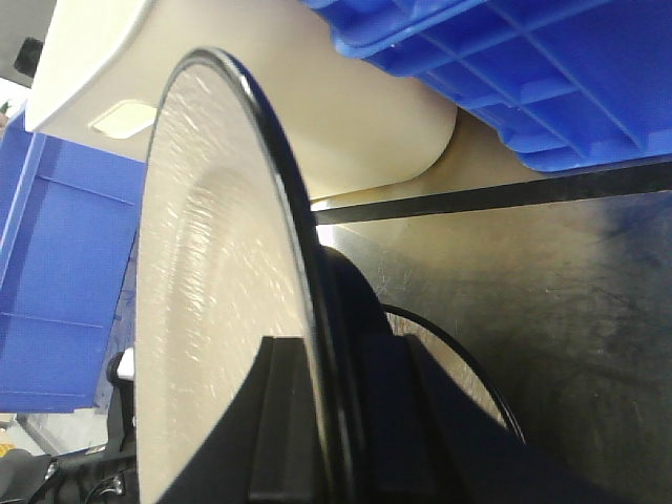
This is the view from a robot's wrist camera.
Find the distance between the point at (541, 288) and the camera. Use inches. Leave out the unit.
12.2
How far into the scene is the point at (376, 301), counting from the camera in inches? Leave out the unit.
5.6
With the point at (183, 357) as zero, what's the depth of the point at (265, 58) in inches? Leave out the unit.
1.7
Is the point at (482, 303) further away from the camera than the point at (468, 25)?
yep
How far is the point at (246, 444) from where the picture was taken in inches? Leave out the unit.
3.1
